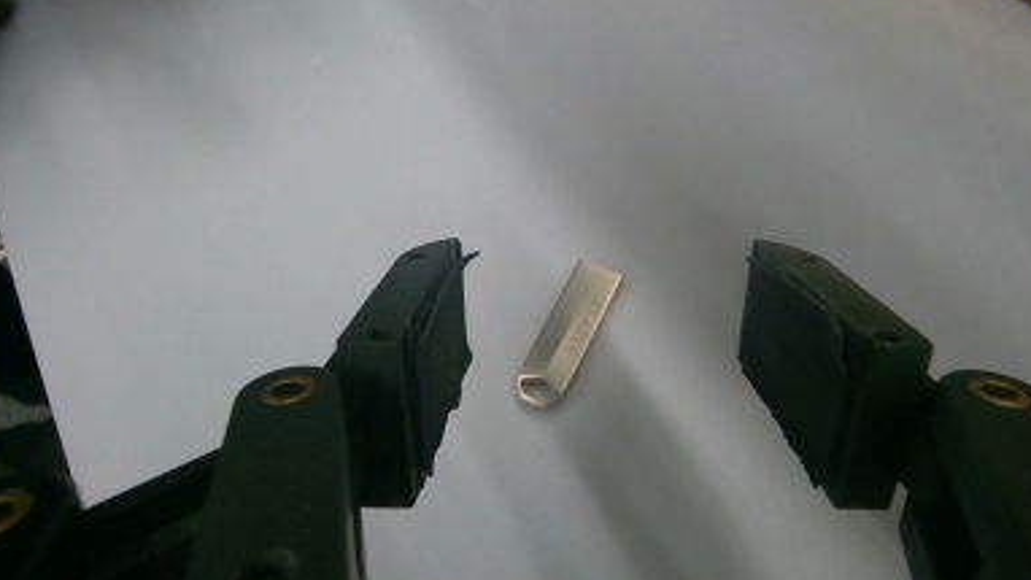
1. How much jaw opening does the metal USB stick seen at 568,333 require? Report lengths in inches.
0.5
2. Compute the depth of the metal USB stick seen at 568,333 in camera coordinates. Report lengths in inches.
5.7
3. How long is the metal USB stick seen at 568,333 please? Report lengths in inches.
1.6
